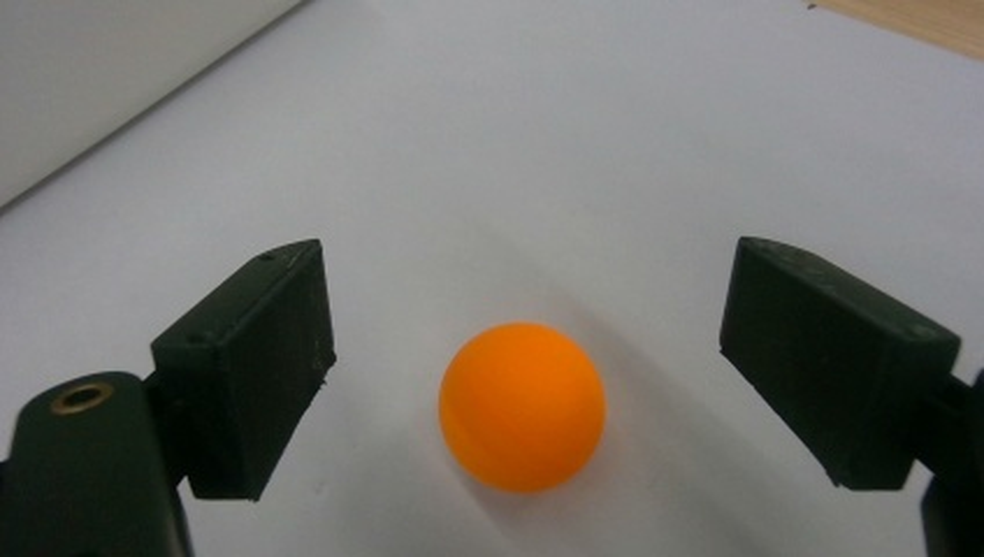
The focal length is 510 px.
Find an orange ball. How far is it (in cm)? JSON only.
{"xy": [523, 407], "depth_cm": 11.3}
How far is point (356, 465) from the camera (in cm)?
14.4
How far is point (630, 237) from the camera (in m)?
0.165
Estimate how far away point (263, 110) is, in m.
0.223
